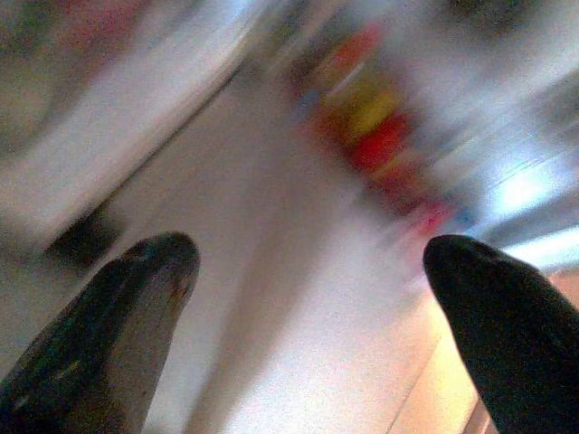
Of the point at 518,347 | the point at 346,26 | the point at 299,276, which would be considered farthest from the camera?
the point at 346,26

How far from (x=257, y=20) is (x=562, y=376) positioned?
2.850ft

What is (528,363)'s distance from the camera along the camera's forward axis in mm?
65

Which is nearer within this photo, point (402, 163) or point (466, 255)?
point (466, 255)

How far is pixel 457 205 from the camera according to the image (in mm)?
880

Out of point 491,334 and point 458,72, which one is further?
point 458,72

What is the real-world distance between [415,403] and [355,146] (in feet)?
1.889

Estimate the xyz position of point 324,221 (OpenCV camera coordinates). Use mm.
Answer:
(76, 17, 807)

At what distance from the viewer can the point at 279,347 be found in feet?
2.405

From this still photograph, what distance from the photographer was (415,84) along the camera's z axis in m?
0.966

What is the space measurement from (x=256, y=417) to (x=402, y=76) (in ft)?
2.855

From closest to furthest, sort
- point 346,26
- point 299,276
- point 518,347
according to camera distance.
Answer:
point 518,347, point 299,276, point 346,26

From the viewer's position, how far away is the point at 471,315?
0.081 meters

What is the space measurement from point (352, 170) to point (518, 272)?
0.788 m

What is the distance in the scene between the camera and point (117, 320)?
0.063 metres

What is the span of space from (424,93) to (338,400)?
77.1 centimetres

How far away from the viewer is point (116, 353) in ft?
0.201

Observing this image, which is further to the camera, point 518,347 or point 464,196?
point 464,196

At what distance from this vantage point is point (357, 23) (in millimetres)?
980

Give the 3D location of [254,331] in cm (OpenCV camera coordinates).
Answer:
(-7.1, 23.8, 73.8)

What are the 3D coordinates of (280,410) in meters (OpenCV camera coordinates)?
(-0.017, 0.375, 0.693)

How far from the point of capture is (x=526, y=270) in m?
0.074

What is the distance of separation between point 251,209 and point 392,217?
1.048ft
